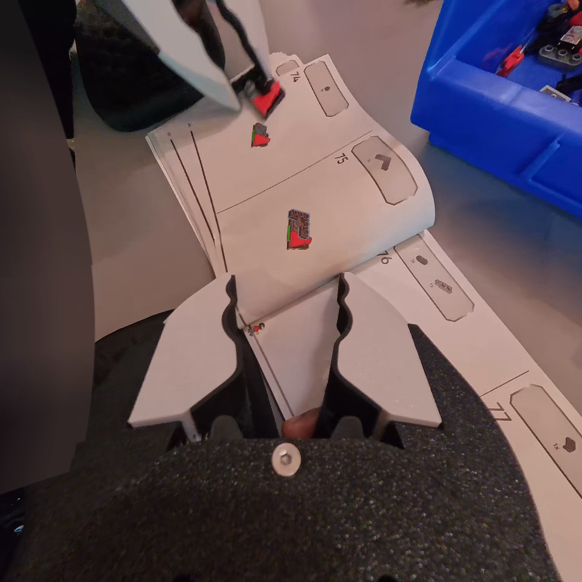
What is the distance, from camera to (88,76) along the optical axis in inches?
8.25

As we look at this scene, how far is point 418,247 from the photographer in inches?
5.73

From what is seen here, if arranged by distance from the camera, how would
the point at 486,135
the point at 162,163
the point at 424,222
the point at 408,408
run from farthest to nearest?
the point at 162,163, the point at 424,222, the point at 486,135, the point at 408,408

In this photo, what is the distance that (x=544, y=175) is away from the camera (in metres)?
0.110

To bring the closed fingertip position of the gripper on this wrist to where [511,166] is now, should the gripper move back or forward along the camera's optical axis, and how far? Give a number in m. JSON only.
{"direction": "back", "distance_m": 0.026}

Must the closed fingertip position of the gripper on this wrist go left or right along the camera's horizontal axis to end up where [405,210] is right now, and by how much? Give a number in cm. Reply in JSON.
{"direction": "right", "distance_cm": 6.6}

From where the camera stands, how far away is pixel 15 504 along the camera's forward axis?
0.419 ft

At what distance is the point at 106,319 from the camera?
17.4 centimetres

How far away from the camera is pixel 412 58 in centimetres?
17.7

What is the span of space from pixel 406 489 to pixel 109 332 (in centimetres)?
19.5

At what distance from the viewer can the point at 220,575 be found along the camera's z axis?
0.037m

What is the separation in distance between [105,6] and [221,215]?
0.123 m

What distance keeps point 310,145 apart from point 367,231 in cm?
8.0

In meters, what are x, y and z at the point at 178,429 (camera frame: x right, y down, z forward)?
(-0.028, 0.034, 0.060)

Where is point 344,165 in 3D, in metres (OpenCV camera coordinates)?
(0.035, -0.083, 0.161)

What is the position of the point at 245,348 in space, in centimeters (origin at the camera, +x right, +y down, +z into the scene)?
(-2.7, 3.4, 14.6)

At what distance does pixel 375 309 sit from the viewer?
97 mm

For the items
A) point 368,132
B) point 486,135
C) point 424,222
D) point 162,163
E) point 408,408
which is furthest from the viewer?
point 162,163

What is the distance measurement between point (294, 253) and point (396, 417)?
10.9 centimetres

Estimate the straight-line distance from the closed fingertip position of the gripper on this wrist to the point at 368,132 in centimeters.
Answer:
11.5

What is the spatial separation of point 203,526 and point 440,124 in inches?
7.01

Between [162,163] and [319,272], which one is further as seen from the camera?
[162,163]

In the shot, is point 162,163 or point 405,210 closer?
point 405,210

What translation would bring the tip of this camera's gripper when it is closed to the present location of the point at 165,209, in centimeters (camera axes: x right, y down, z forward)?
(-9.4, -5.3, 4.3)

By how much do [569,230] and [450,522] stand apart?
0.561 feet

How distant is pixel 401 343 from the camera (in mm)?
82
